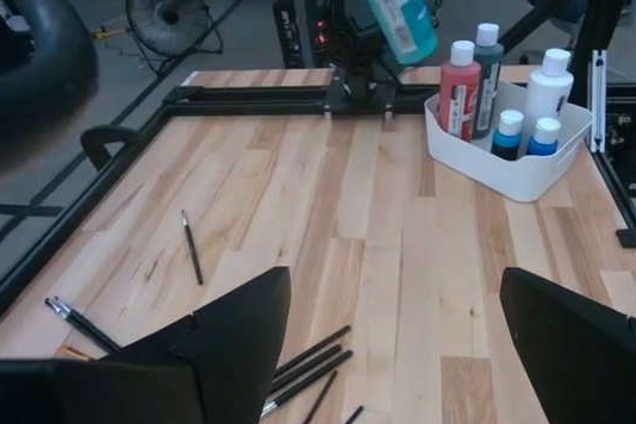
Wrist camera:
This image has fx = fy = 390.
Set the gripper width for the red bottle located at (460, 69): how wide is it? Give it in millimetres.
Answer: That'd be about 46 mm.
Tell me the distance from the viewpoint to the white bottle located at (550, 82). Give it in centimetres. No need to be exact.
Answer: Estimated at 44 cm.
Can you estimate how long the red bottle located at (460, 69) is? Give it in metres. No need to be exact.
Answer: Maybe 0.12 m.
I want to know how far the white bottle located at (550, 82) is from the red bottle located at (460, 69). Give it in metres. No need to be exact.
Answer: Just about 0.11 m.
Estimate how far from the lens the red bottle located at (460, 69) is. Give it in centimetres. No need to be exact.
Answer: Depth: 48 cm.
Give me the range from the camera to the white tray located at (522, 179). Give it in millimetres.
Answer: About 481 mm from the camera.
